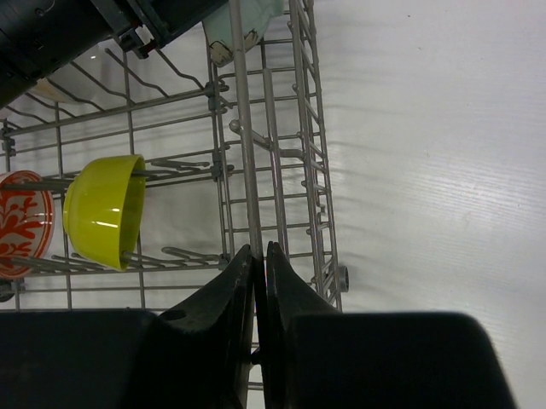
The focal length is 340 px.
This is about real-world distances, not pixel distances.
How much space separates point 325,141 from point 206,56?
0.537 feet

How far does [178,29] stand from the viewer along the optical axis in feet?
0.673

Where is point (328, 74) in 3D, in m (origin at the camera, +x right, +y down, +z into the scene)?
(0.056, -0.138, 0.349)

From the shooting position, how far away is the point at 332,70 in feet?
1.143

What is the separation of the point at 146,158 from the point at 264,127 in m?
0.152

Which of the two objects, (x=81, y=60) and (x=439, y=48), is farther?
(x=81, y=60)

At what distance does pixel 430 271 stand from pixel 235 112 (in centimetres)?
26.0

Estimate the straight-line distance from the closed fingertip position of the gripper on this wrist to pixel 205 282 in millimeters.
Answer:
262

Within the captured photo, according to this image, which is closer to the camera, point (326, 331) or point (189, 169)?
point (326, 331)

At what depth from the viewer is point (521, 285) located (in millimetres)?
309

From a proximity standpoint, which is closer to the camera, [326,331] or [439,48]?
[326,331]

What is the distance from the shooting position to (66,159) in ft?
1.395

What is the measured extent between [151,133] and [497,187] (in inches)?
14.64

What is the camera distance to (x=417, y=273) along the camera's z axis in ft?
1.094

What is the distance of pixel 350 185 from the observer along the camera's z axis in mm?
349

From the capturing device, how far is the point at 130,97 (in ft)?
1.312

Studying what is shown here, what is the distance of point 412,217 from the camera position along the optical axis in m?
0.333

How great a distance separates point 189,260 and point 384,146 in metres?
0.244

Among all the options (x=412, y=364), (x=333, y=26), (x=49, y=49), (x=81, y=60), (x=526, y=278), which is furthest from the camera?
(x=81, y=60)

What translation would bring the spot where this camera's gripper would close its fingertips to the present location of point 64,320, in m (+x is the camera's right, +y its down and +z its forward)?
(-0.016, -0.008, -0.116)

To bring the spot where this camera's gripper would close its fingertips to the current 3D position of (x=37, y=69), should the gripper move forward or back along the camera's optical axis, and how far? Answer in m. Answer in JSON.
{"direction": "forward", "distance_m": 0.045}

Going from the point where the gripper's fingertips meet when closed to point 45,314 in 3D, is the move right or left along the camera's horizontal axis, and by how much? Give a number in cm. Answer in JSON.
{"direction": "left", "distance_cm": 1.8}

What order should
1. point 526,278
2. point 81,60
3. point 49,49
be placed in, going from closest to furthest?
point 49,49 → point 526,278 → point 81,60

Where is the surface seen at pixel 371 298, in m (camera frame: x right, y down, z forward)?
(0.100, 0.094, 0.347)

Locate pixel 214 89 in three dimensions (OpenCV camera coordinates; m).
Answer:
(-0.065, -0.128, 0.365)

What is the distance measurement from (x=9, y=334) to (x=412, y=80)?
365 mm

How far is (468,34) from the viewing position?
31.5 cm
